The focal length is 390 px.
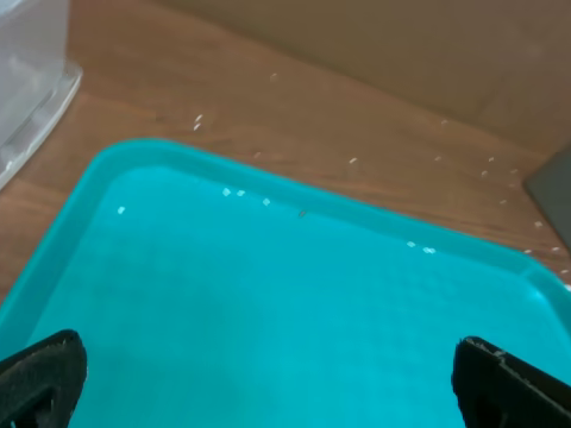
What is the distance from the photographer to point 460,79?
576mm

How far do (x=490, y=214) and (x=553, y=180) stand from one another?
133mm

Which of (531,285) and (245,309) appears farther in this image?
(531,285)

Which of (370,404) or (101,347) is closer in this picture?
(101,347)

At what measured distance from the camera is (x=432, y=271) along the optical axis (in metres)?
0.324

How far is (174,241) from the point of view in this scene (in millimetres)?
244

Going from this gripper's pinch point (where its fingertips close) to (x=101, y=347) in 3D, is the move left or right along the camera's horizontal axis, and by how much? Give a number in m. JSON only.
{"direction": "left", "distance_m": 0.086}

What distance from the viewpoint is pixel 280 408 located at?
198 millimetres

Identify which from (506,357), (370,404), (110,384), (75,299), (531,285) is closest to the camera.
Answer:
(506,357)

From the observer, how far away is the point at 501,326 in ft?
1.012

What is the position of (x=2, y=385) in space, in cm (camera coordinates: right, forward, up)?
(-5.0, 6.5, -3.0)

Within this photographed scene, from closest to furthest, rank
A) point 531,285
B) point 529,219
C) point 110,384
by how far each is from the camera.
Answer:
point 110,384 < point 531,285 < point 529,219

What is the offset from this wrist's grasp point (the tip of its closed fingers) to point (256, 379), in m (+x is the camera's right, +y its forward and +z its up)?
(-0.011, 0.108, -0.054)

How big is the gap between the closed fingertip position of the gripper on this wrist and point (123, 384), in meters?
0.118

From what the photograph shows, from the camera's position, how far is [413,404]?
0.230 metres

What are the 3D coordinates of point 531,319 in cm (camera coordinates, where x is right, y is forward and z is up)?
(20.6, 32.9, -8.8)

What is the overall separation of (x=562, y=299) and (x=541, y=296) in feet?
0.049

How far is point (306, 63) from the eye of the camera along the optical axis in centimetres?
54.3

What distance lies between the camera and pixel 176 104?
36.0 cm

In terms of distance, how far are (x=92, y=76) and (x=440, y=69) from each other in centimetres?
46.7

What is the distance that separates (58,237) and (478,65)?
1.910 feet

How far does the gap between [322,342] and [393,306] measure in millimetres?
71

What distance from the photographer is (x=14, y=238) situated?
208mm

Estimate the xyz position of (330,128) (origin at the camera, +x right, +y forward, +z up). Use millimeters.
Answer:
(49, 435, 95)

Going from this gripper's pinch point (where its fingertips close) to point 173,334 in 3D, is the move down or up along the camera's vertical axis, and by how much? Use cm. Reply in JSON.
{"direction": "down", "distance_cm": 3.0}

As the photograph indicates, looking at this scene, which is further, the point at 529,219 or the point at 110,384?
the point at 529,219

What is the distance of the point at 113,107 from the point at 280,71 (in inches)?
9.44
